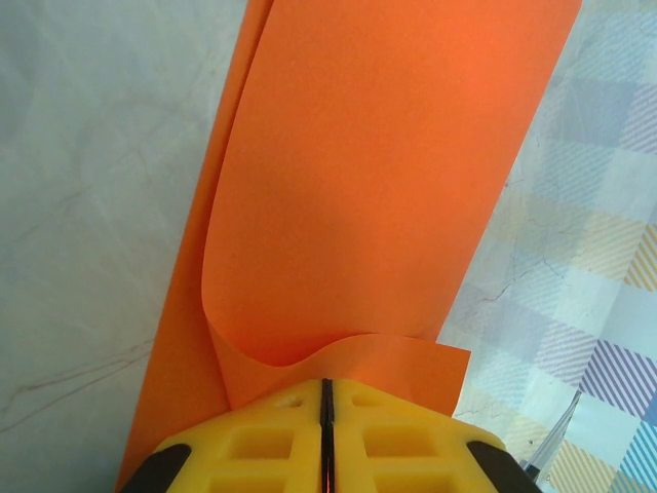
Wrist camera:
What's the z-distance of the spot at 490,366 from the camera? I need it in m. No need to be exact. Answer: It's 0.19 metres away.
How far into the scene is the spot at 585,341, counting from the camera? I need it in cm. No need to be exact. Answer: I'd say 43 centimetres.
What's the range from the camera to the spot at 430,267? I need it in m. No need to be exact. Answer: Looks like 0.11 metres.
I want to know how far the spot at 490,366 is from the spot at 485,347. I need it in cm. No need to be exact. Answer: Looks like 2 centimetres.
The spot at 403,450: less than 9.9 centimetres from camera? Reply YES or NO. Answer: YES
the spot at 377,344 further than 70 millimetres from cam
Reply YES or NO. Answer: YES
